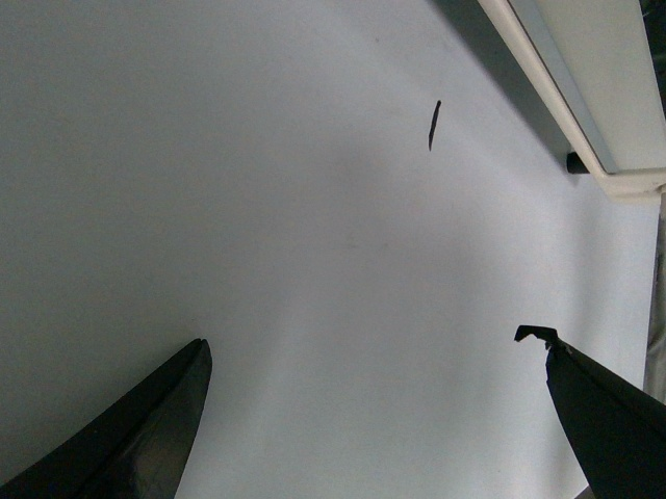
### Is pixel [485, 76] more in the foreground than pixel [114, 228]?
No

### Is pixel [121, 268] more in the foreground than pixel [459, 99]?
Yes

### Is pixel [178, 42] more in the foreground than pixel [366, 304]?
Yes

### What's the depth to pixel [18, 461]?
76 millimeters

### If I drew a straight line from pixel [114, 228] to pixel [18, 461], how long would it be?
46 millimeters

